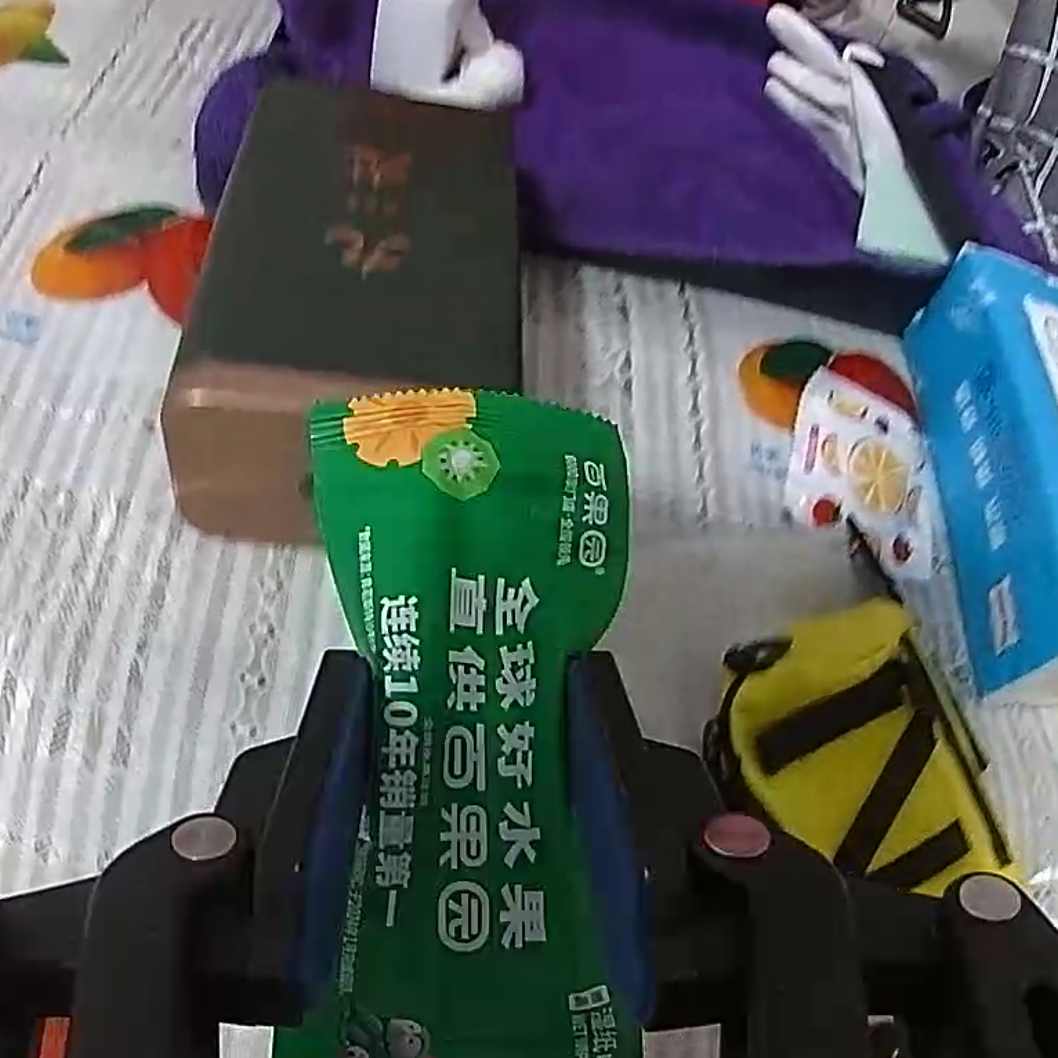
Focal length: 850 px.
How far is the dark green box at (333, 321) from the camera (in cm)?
19.1
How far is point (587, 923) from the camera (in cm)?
9.9
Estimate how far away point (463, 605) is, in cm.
12.2
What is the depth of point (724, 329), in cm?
29.5
